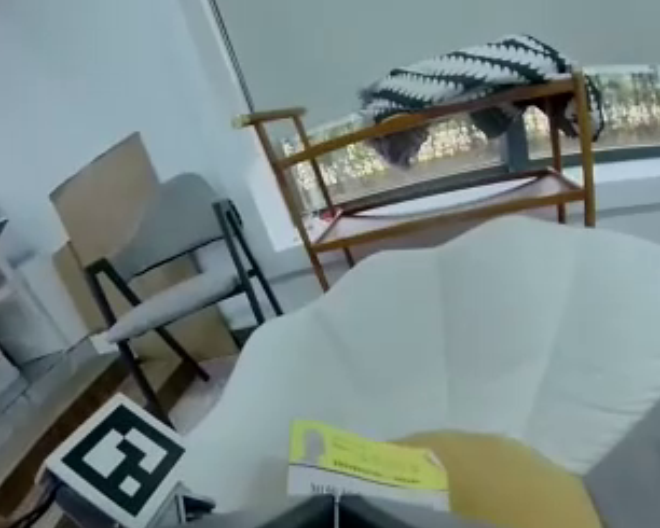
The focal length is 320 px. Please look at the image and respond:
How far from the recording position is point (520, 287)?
51.0 centimetres

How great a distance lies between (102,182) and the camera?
1.231m

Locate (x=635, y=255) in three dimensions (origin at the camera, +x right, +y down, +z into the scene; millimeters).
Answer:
(481, -39, 413)

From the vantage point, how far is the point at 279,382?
1.677 feet

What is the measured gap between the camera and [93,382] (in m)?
1.165

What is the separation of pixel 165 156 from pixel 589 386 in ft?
4.609

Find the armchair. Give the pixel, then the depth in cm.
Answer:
(497,328), 51.1 cm

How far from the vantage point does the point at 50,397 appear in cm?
113.5

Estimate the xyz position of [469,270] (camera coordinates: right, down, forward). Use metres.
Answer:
(0.251, 0.006, 0.569)

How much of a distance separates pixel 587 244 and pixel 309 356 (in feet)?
1.700

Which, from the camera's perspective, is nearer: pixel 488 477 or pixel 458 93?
pixel 488 477

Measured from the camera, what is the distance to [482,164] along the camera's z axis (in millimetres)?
1249

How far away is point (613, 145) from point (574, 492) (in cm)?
135.8

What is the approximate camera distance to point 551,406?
422 millimetres

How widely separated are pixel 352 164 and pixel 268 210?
0.398 m

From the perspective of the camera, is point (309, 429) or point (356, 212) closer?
point (309, 429)

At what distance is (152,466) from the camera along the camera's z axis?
147mm

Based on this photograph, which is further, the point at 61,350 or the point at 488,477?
the point at 61,350

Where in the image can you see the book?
(365, 462)
